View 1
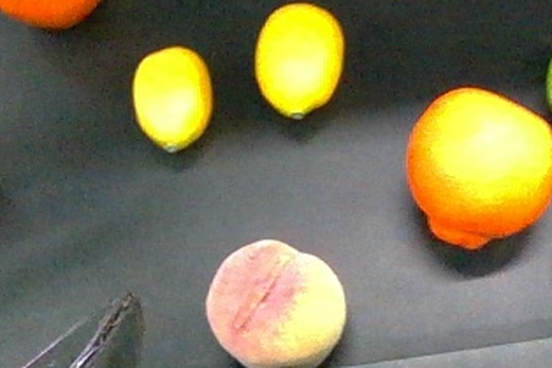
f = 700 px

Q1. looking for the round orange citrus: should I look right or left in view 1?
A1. right

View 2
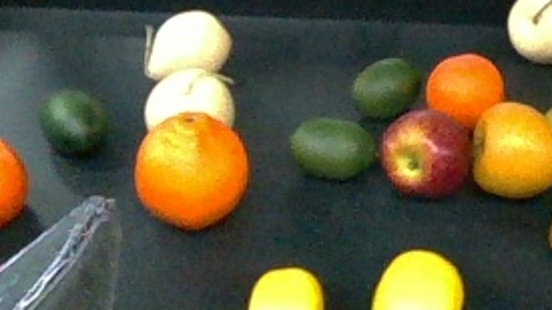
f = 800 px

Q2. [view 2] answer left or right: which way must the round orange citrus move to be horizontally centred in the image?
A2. right

